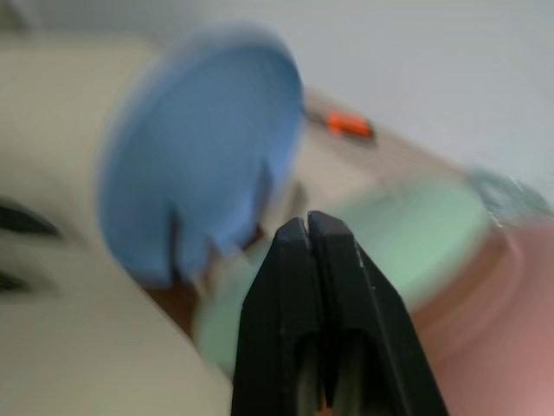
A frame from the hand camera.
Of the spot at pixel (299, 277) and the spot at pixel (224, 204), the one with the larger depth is the spot at pixel (224, 204).
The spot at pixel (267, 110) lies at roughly 0.286 meters from the camera.
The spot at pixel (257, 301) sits 0.065 meters from the camera.
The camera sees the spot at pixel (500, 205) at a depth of 0.503 meters.
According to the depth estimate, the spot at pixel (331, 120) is 0.647 meters from the camera.
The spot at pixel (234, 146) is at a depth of 0.281 meters.
